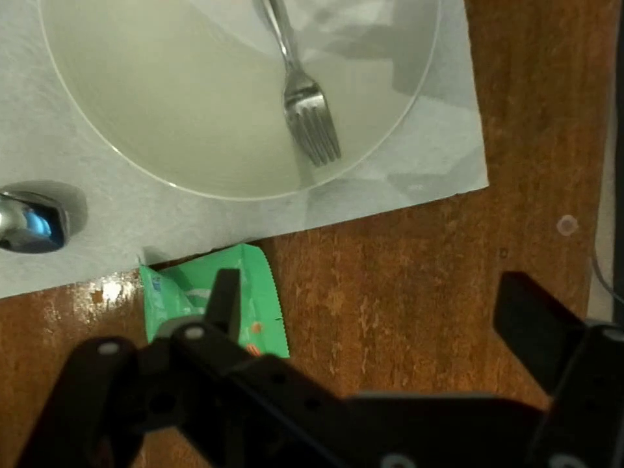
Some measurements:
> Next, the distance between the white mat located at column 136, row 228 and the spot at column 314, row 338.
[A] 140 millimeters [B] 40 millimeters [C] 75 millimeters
[A]
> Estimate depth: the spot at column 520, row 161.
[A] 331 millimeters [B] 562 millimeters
[A]
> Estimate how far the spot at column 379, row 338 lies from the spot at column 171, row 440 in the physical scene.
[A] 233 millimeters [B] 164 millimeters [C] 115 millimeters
[B]
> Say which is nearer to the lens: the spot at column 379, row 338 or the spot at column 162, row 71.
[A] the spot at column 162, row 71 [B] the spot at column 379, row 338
[A]
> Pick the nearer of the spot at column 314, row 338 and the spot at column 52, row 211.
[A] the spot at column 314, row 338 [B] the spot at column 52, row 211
[B]
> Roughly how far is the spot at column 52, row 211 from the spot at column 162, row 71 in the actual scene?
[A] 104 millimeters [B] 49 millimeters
[A]
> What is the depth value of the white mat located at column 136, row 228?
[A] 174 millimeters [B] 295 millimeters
[B]
